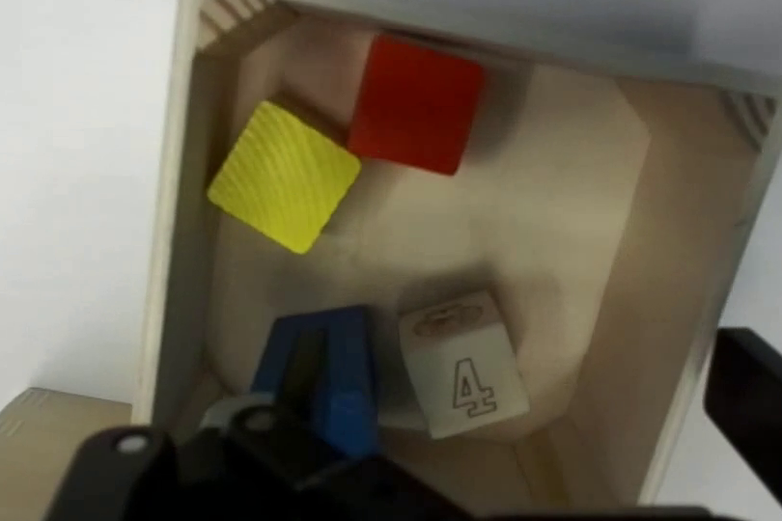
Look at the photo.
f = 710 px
Drawing a vertical line through the red block at (422, 86), how many of the yellow block at (281, 184) and the red block at (422, 86) lie strictly to its left in the picture: one or none? one
From the camera's view, to catch the yellow block at (281, 184) before it topples sideways into the red block at (422, 86), put the support on its left or right side? right
Does a band rising from the image's bottom edge touch the red block at (422, 86) before it touches the yellow block at (281, 184)? no
If you crop this photo from the top edge downward, is the red block at (422, 86) the last of the two to be cut away, compared with the yellow block at (281, 184)? no
